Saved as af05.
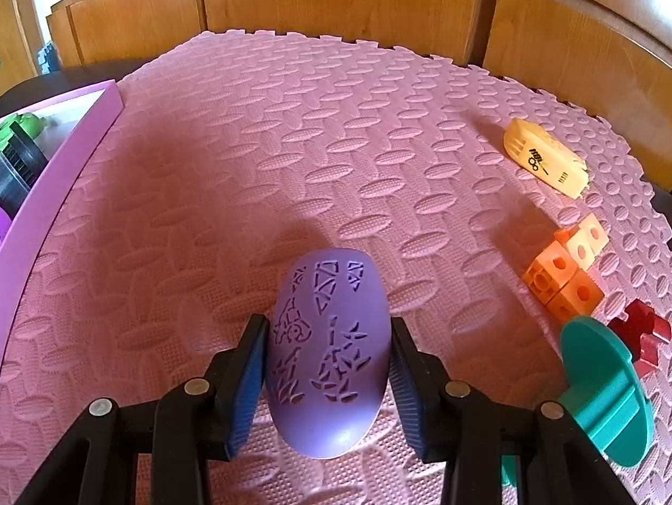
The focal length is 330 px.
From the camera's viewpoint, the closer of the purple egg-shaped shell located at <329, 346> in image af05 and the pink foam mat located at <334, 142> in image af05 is the purple egg-shaped shell.
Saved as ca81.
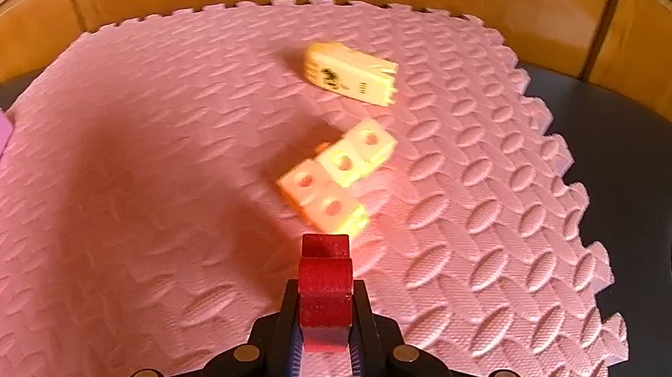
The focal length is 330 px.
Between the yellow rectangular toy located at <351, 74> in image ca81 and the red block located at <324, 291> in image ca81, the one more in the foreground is the red block.
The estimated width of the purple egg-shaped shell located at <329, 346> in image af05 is 39 mm.
